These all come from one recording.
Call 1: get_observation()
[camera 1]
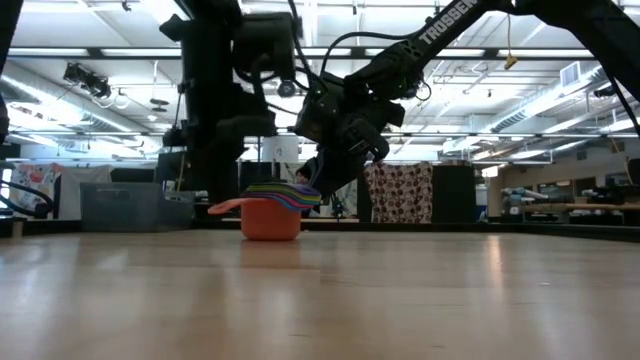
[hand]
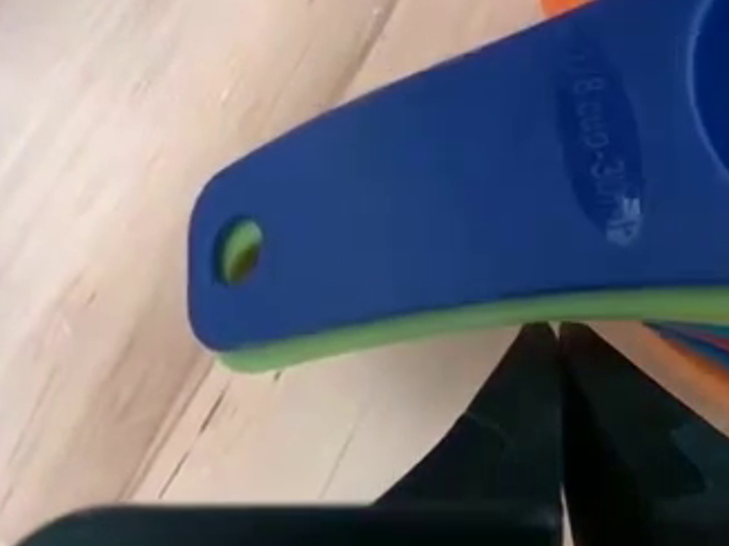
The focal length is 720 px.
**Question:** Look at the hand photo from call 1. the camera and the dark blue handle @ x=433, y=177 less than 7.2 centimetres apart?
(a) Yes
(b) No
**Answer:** (b) No

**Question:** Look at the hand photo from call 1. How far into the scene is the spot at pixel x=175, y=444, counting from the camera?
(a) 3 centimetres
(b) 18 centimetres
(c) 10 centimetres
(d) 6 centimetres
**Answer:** (b) 18 centimetres

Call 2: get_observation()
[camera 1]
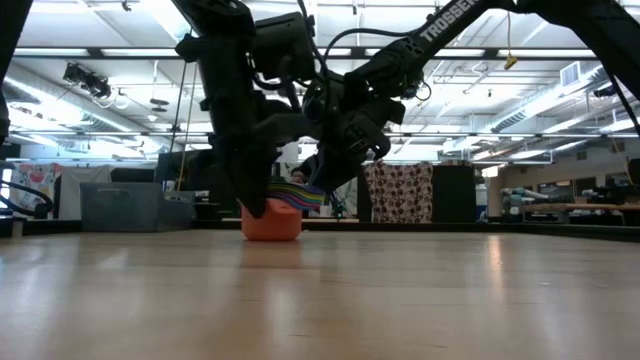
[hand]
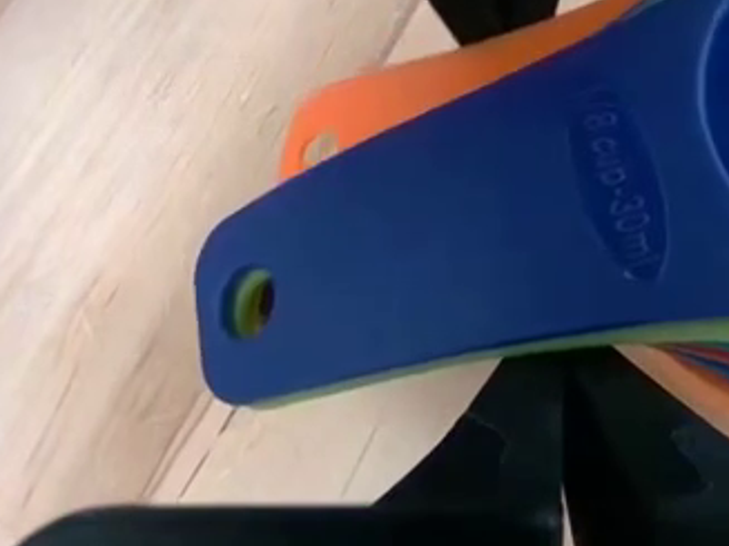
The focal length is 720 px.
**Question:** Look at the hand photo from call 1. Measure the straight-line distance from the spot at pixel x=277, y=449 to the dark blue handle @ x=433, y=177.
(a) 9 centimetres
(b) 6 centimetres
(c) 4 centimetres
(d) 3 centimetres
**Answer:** (a) 9 centimetres

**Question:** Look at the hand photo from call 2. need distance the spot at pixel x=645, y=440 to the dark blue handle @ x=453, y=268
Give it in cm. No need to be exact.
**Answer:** 3 centimetres

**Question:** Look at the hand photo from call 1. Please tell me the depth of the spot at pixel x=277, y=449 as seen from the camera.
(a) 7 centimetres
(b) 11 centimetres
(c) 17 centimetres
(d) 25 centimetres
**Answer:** (c) 17 centimetres

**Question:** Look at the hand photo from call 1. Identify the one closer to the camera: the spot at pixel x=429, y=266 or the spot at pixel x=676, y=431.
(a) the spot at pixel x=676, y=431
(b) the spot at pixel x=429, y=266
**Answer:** (a) the spot at pixel x=676, y=431

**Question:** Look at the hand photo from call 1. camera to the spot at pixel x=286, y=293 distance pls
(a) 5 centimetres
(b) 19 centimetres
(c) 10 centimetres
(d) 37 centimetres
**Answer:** (c) 10 centimetres

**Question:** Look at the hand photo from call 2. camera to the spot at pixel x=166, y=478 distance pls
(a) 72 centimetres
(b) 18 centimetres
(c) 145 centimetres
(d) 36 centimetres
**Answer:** (b) 18 centimetres

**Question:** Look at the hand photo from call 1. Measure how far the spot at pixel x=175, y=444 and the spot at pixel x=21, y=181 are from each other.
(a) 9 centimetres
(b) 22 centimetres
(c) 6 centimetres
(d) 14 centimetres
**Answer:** (a) 9 centimetres

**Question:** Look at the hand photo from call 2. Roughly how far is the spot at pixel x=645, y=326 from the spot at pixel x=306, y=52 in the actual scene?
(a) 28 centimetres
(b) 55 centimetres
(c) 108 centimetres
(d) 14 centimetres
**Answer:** (d) 14 centimetres

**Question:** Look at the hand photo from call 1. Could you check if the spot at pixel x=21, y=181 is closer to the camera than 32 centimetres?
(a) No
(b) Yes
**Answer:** (b) Yes

